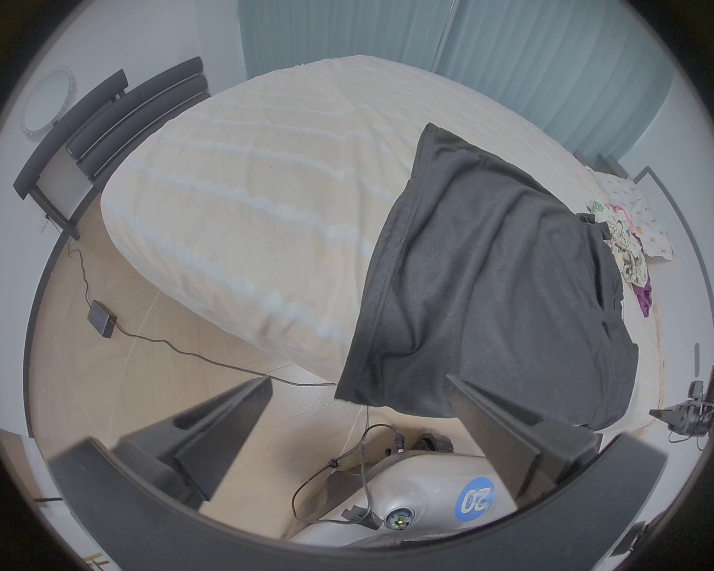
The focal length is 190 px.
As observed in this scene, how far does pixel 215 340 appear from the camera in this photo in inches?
19.36

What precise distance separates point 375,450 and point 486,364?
48.4 centimetres

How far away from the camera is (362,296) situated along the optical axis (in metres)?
0.146

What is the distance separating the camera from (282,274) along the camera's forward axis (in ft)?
0.478

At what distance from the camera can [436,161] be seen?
0.217 metres

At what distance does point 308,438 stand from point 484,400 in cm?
54.7

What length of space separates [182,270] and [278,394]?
1.460ft

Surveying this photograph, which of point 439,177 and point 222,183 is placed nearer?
point 222,183

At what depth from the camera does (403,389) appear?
13.8 cm

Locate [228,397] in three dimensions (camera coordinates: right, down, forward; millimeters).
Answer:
(-51, 45, 62)

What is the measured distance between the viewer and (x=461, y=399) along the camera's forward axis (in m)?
0.075

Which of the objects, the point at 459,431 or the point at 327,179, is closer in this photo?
the point at 327,179

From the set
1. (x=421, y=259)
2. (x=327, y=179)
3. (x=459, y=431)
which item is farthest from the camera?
(x=459, y=431)

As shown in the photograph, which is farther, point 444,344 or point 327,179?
point 327,179

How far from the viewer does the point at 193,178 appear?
6.74 inches

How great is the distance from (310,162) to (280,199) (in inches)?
2.59

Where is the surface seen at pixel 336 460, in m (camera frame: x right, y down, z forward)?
(-0.051, 0.469, 0.407)

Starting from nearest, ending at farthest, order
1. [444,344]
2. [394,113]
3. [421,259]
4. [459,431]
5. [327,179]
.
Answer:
[444,344]
[421,259]
[327,179]
[394,113]
[459,431]

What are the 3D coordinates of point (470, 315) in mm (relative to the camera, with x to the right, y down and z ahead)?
(93, 24, 142)

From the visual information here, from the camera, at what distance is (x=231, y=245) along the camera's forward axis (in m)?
0.149

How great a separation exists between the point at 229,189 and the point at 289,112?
8.27 inches

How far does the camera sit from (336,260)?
0.500ft

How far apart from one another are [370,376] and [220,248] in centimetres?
16.7
